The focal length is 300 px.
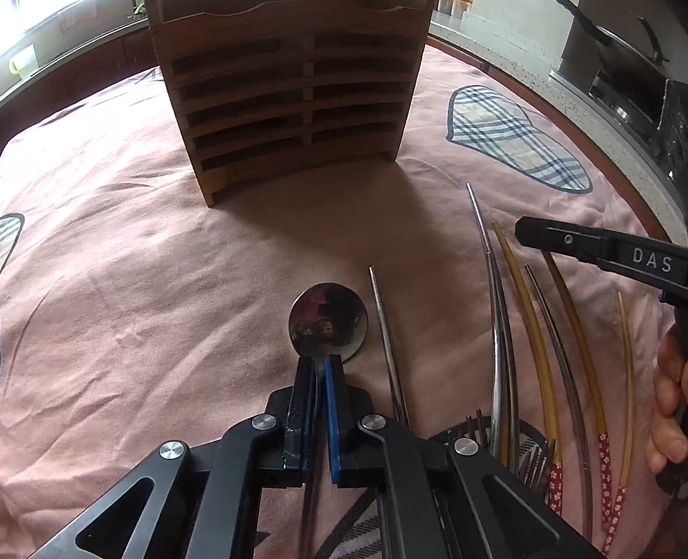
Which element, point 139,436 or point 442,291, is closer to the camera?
point 139,436

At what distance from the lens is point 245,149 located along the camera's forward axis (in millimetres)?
153

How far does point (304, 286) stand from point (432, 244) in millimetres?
77

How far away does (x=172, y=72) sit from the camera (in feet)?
0.309

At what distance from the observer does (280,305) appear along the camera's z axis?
13.7cm

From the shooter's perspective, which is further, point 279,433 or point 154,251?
point 154,251

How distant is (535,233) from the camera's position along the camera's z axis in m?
0.151

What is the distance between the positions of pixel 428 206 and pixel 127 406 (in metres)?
0.202

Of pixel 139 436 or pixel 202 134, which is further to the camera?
pixel 202 134

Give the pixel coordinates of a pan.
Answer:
(622, 62)

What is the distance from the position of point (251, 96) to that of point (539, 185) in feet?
0.804

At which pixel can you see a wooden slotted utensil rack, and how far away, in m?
(289,83), 0.129 m

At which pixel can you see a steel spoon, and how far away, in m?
(329,321), 0.130 m

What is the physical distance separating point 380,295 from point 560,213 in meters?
0.191

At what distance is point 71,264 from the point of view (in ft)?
0.431

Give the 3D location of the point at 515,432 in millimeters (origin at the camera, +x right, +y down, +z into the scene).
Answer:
(84, 71, 113)

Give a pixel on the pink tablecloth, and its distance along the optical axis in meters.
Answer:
[111,271], 0.133 meters

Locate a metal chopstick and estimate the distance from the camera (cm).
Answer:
(386, 332), 13.4 cm

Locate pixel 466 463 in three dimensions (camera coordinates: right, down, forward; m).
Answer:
(0.033, 0.047, 0.063)

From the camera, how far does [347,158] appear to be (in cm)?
19.8

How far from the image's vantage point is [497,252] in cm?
17.0

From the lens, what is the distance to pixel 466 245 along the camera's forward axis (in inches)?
6.70
